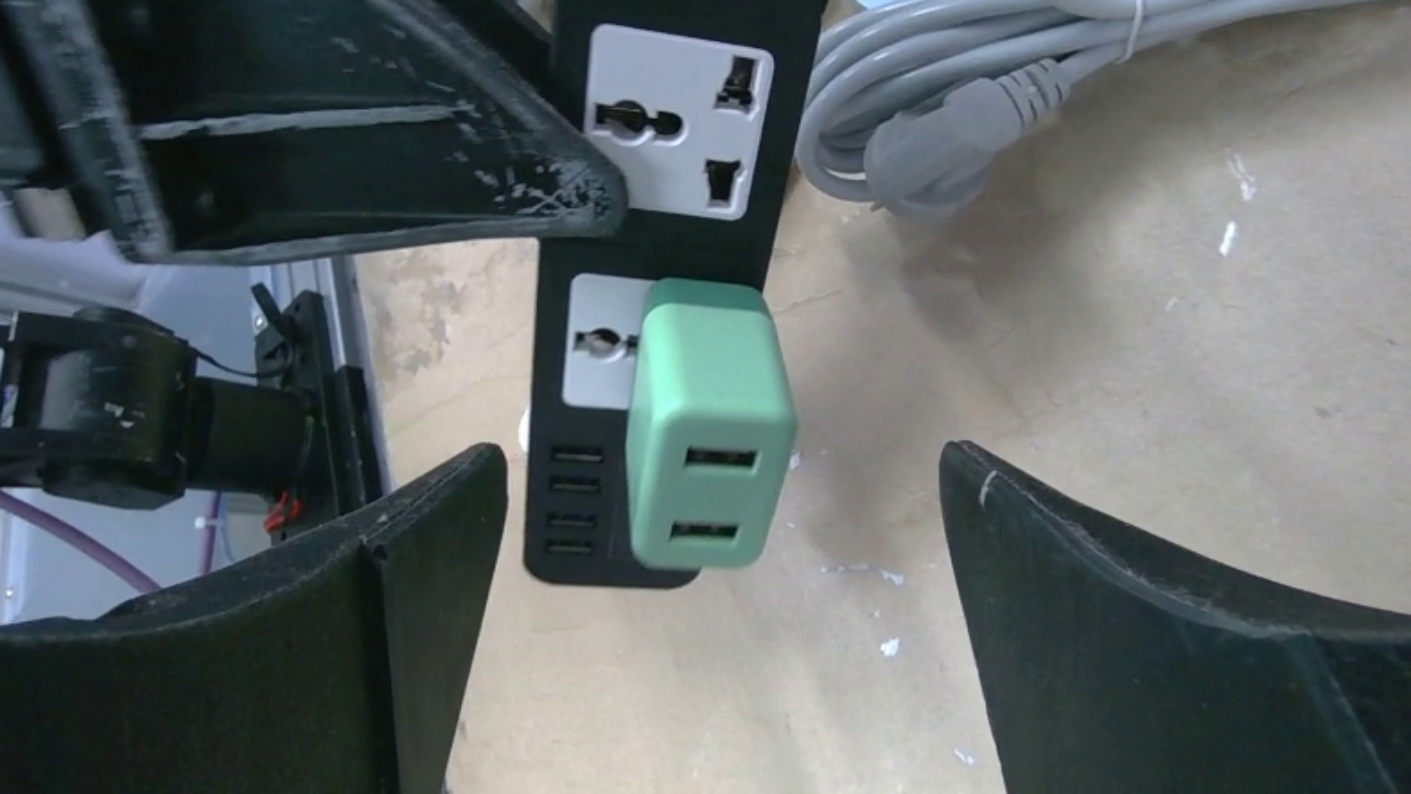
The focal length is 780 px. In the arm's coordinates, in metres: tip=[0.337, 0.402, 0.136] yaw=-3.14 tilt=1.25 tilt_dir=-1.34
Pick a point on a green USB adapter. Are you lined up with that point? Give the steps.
Green USB adapter: pixel (713, 406)
Going straight down, the gripper lands at: (722, 455)
Error right in the image: about 0.012 m
Error up in the image: about 0.003 m
Image right, in the arm's axes = (cos(yaw), sin(yaw)) = (cos(-3.14), sin(-3.14)) = (-1.000, -0.002)
Image up, in the arm's axes = (-sin(yaw), cos(yaw)) = (0.002, -1.000)
Move = error right * image right + error up * image up = 0.012 * (-1.000, -0.002) + 0.003 * (0.002, -1.000) = (-0.012, -0.003) m
Goal = tip + move = (0.337, 0.402) + (-0.012, -0.003) = (0.325, 0.399) m
Distance to move = sqrt((-0.012)^2 + (-0.003)^2) = 0.012 m
Lined up (within 0.02 m)? 0.012 < 0.02, so yes
